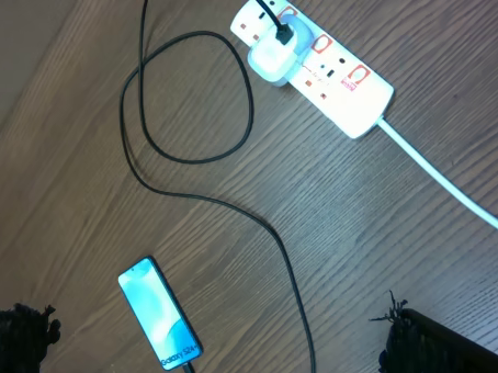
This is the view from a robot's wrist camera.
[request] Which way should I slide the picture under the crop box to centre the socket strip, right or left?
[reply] left
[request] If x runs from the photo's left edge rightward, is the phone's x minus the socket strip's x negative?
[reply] yes
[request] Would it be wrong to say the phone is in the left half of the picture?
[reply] no
